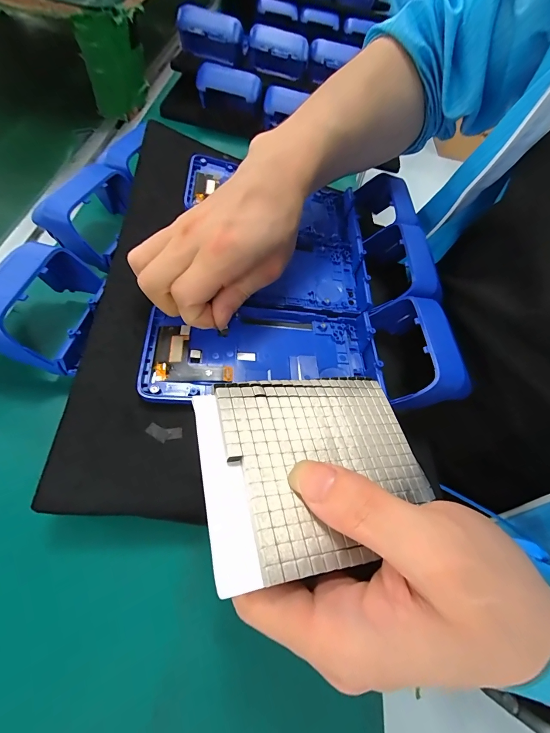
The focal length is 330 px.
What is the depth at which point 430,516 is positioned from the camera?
0.388 ft

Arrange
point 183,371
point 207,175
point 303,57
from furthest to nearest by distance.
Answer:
point 303,57 > point 207,175 > point 183,371

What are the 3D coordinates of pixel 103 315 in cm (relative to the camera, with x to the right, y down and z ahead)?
(-12.3, -3.6, 24.4)

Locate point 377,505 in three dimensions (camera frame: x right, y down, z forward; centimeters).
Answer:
(3.8, 5.1, 12.2)

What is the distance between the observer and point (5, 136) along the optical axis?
42.6cm

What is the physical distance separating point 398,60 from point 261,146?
0.449 feet

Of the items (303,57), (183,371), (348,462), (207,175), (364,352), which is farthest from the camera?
(303,57)

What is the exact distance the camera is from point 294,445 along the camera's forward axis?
6.18 inches

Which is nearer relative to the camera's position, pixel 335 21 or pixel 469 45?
pixel 469 45

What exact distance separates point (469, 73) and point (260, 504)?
345 mm

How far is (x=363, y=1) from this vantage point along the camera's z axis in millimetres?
667

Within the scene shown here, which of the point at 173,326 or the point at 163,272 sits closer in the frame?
the point at 163,272

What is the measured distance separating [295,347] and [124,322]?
0.415 feet

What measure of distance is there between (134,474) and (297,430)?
0.102 meters

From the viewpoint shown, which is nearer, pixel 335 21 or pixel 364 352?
pixel 364 352

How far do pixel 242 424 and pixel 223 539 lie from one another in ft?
0.157

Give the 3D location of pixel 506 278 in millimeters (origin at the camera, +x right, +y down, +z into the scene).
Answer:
(151, -57, 211)

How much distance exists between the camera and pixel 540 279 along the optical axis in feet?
0.607

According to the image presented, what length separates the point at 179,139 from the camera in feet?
1.102

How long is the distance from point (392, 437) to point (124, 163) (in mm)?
329

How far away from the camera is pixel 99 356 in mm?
229

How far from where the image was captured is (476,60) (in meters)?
0.243

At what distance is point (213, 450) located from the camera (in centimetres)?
14.4
